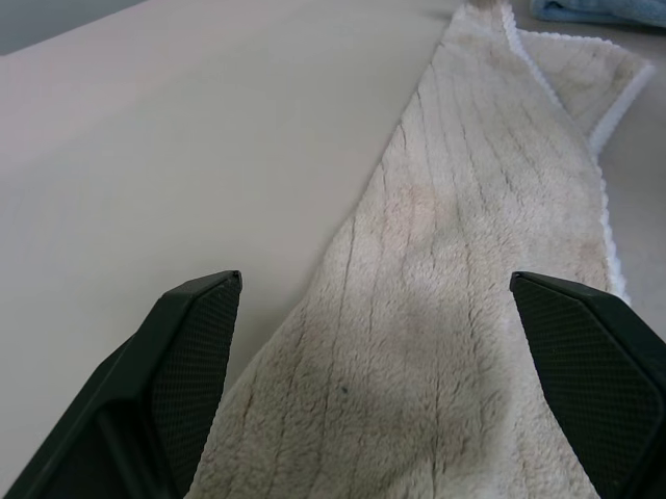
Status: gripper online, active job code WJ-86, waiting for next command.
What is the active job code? WJ-86
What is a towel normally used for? A towel is normally used for drying or wiping things.
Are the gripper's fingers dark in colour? Yes, they are dark.
Give the depth of the towel at (468,260) relative to the camera. Measure in centimeters. 15.4
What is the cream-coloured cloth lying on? It is lying on a pale, flat surface.
